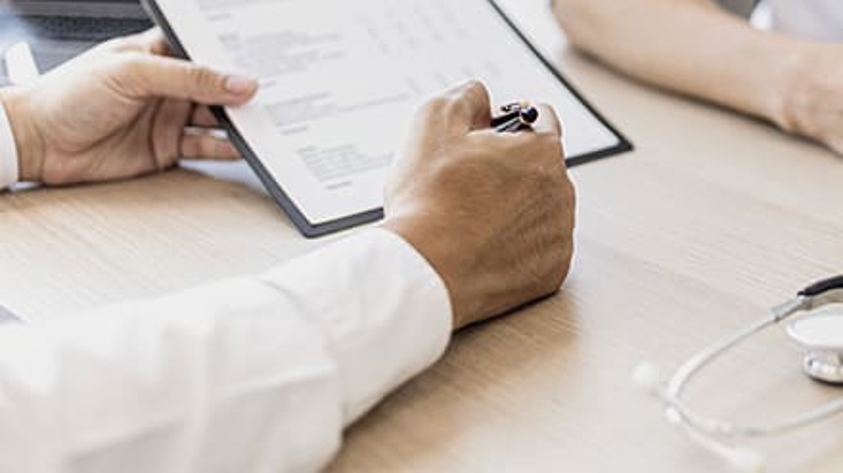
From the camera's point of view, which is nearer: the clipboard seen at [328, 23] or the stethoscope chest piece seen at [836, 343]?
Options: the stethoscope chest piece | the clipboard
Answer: the stethoscope chest piece
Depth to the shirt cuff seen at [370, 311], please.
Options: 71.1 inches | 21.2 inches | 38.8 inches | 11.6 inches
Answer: 38.8 inches
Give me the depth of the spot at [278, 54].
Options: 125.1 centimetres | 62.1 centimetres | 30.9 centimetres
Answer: 125.1 centimetres
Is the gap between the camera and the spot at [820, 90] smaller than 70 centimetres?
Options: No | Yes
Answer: No
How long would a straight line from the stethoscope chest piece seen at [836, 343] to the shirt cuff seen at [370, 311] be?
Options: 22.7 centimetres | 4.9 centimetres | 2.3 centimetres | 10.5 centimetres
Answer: 22.7 centimetres
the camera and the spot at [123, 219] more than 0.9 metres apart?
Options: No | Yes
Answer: Yes
